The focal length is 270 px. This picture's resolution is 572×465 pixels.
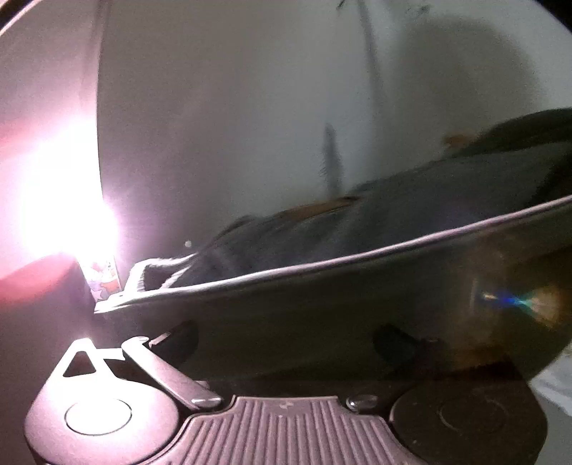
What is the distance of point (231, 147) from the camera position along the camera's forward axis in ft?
1.341

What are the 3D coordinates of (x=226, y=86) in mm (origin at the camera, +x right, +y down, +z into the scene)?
(-96, -278, 363)

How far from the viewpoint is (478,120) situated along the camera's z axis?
29.4 cm

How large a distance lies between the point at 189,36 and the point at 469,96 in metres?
0.462

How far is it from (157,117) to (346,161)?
0.345m

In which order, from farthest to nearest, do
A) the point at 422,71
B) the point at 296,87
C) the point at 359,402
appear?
the point at 296,87 → the point at 422,71 → the point at 359,402

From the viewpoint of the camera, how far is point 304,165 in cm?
46.9

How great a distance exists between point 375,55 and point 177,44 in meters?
0.338

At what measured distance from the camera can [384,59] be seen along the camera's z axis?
0.345 meters

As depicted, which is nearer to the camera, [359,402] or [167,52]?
[359,402]

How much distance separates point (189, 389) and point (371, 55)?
0.515 m

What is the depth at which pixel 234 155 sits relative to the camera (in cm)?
41.5

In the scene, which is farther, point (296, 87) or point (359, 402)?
point (296, 87)

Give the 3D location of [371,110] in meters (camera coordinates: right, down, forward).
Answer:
(0.147, -0.257, 0.400)

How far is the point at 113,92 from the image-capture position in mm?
327

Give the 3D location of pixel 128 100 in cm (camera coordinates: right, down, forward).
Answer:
(-26.6, -26.6, 33.9)

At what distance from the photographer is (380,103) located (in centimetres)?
38.5

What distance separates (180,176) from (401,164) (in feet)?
1.214

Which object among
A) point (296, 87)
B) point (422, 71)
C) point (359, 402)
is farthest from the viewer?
point (296, 87)

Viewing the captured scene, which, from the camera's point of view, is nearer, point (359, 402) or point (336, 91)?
point (359, 402)

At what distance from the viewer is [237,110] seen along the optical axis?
385 mm

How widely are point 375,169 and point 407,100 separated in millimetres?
140

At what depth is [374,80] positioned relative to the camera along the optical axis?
1.220ft
